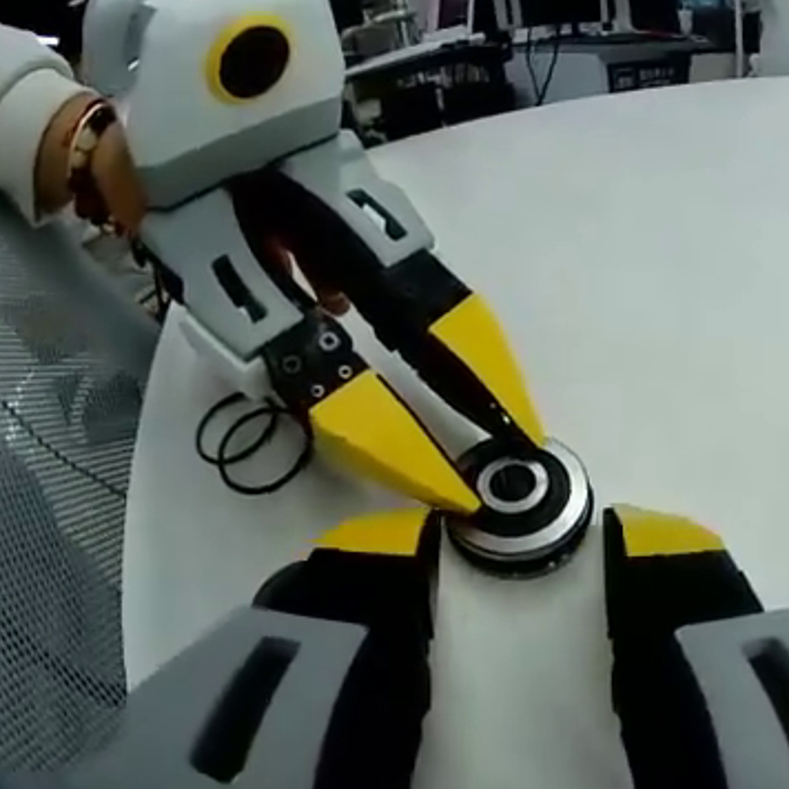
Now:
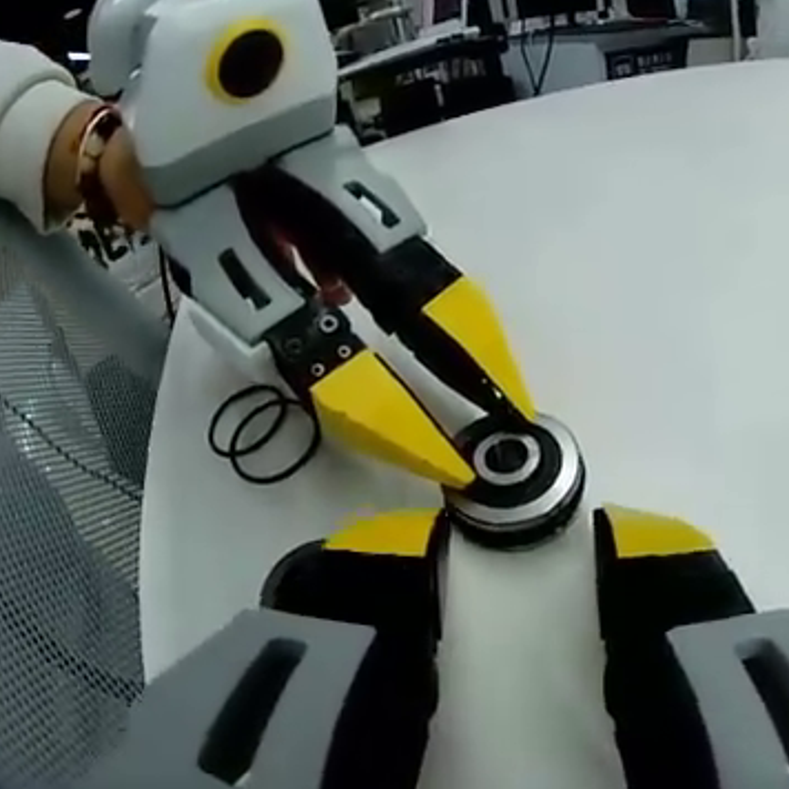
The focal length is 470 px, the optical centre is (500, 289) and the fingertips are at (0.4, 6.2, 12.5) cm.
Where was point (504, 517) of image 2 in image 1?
[509, 546]
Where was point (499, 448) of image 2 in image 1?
[505, 474]
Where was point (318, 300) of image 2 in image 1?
[317, 314]
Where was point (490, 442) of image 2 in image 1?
[496, 467]
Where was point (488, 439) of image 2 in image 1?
[493, 464]
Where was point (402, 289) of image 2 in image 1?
[408, 305]
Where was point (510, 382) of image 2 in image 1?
[519, 407]
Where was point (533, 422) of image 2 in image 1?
[541, 448]
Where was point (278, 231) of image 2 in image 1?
[276, 239]
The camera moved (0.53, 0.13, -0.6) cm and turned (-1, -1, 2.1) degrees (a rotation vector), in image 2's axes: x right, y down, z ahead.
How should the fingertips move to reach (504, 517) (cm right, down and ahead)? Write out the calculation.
In image 1: (509, 546)
Lens distortion: too large to triangulate
Estimated depth ≈ 11.6 cm
Right of the camera ≈ 0.1 cm
Down from the camera ≈ 6.1 cm
Offset = (right, down, depth) - fingertips = (0.1, 6.1, 11.6) - (0.4, 6.2, 12.5) = (-0.3, -0.1, -0.9) cm
Would the fingertips close on that exact spot? yes
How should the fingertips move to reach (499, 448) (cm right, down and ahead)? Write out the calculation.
In image 1: (505, 474)
Lens distortion: small
Corrected for the turn = (505, 474) rotated by (1, 1, -2.1) degrees = (520, 464)
Shift in x = 520 - 499 = 21 px
Pixels from centre = 520 - 500 = 20 px
Depth = (focal length * move right - pixels from centre * move ahead) / shift = (470 * 0.53 - 20 * (-0.6)) / 21 = (249.1 - (-12)) / 21 = 261.1 / 21 = 12.4 cm
Right of the camera ≈ 0.0 cm
Down from the camera ≈ 4.4 cm
Offset = (right, down, depth) - fingertips = (0.0, 4.4, 12.4) - (0.4, 6.2, 12.5) = (-0.4, -1.8, -0.1) cm
Would the fingertips close on that exact spot? maybe
